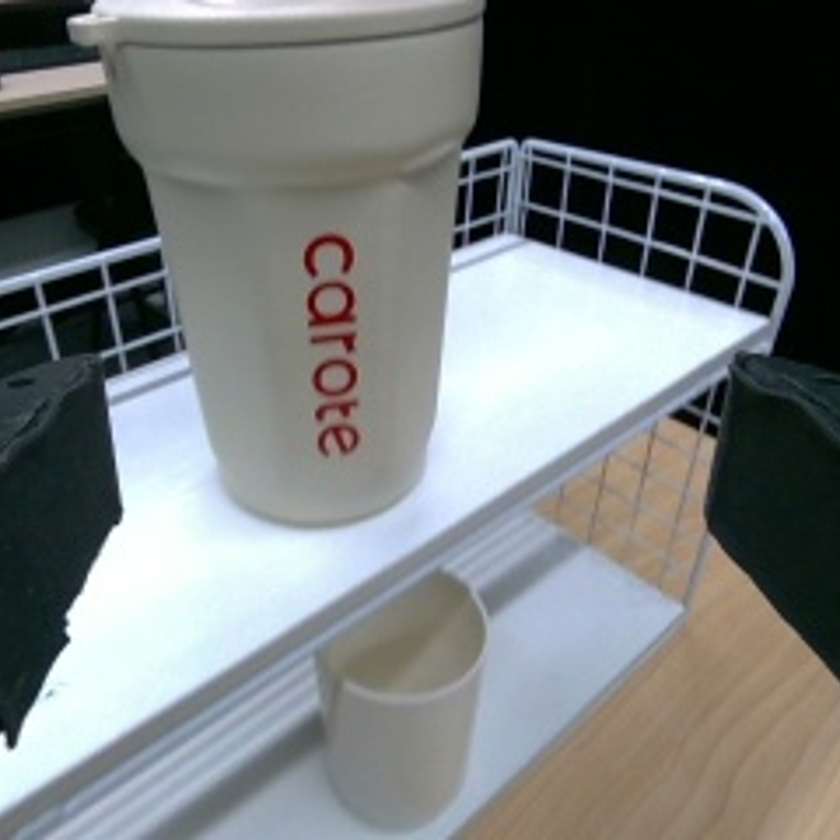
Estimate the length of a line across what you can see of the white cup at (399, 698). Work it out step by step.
Actual span ≈ 6.1 cm
Edges: (319, 686), (474, 710)
Span in pixels = sqrt((474 - 319)^2 + (710 - 686)^2) = 157 px
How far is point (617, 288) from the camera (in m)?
0.367
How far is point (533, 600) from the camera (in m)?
0.448
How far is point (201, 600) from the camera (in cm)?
20.7
